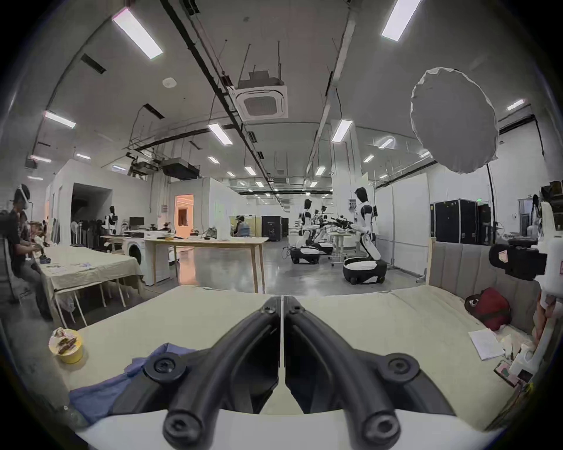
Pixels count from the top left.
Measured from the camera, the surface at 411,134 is 17.5 ft away.
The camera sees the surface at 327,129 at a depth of 20.1 ft.
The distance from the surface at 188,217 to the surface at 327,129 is 24.0 ft.
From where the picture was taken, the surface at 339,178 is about 19.2 ft away.
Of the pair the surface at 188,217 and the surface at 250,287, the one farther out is the surface at 188,217.
